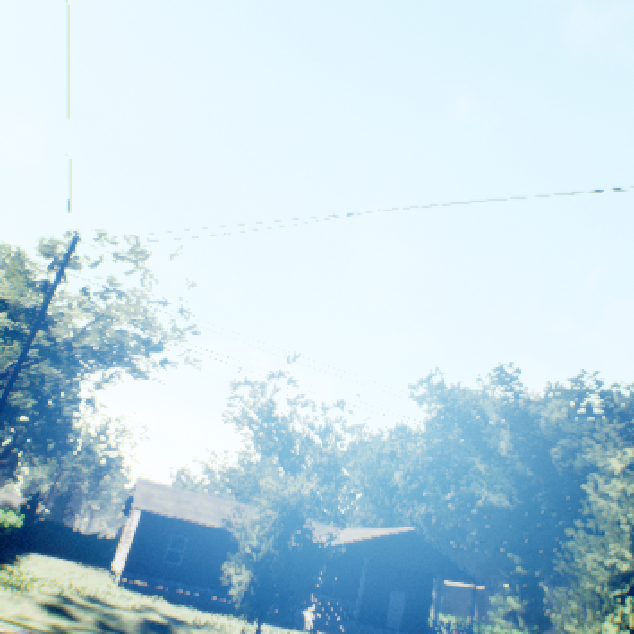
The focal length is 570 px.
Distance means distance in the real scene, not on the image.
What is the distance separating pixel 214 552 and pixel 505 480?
5193 cm

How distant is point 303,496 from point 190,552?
19002 millimetres

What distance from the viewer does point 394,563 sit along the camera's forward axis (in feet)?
109

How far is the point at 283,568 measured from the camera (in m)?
17.5

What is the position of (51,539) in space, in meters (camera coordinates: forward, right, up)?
(50.58, -23.22, -19.93)

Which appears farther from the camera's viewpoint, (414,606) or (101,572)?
(101,572)

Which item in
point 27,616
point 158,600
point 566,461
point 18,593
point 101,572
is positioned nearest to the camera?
point 27,616

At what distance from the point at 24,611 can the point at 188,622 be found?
21.5 ft

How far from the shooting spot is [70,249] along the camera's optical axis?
19733 millimetres

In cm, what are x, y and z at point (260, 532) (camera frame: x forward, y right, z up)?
(1825, -177, -705)

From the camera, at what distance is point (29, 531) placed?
50610 mm

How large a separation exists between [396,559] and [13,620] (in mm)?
20915

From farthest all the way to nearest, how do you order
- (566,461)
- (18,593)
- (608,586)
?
(566,461), (18,593), (608,586)

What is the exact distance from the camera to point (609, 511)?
1031 cm

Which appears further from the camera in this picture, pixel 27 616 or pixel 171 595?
pixel 171 595

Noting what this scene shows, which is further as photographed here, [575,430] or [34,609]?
[575,430]

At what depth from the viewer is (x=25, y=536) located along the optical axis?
50165mm

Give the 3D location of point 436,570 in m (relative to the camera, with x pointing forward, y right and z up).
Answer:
(33.83, 7.27, -15.51)

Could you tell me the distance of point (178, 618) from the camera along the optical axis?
24.2 meters

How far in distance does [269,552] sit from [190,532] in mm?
18919

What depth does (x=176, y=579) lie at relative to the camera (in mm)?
33365

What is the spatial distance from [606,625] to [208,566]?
2902 cm

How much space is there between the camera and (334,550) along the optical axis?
18297 mm
